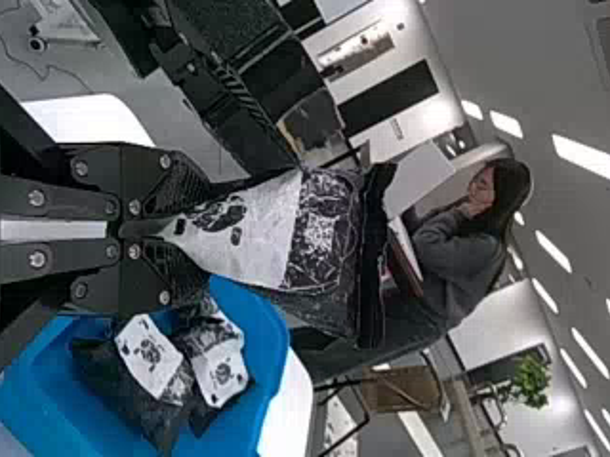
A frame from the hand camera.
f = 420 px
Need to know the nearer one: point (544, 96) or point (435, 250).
point (435, 250)
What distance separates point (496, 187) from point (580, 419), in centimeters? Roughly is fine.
760
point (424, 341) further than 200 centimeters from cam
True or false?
false
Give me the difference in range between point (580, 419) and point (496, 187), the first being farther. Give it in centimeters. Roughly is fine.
534
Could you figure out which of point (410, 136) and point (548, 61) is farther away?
point (410, 136)
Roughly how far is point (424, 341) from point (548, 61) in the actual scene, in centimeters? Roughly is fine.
341
